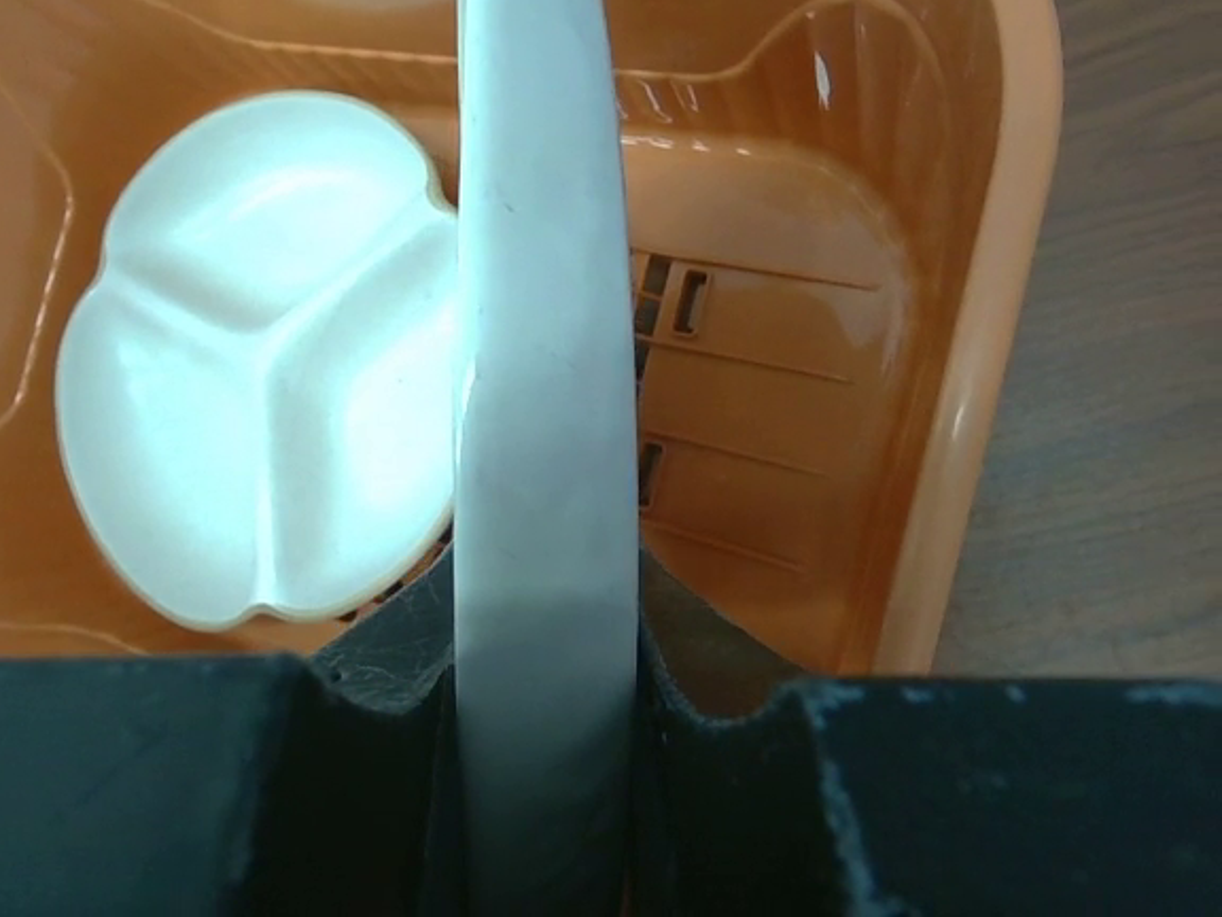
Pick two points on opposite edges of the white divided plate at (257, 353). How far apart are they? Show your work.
Actual span ≈ 20.0 cm
Edges: (255, 98), (255, 610)
Span in the image = 610 − 98 = 512 px
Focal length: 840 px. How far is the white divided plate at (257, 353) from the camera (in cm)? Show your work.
Depth = focal length × actual span ÷ span in the image = 840 × 20.0 ÷ 512 = 32.8 cm
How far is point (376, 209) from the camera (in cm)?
31.1
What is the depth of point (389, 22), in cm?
29.2
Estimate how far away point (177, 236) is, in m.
0.349
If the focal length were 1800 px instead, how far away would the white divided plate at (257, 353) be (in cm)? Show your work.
Depth = focal length × actual span ÷ span in the image = 1800 × 20.0 ÷ 512 = 70.3 cm
